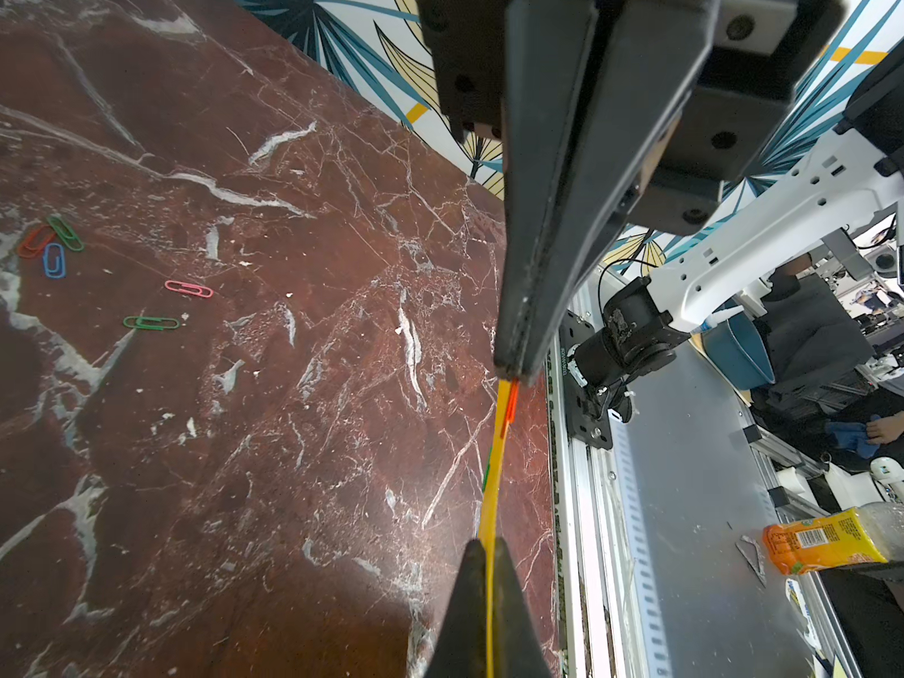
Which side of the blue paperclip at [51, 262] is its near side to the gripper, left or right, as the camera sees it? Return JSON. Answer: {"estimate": "right"}
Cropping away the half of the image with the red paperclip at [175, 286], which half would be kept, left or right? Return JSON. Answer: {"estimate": "right"}
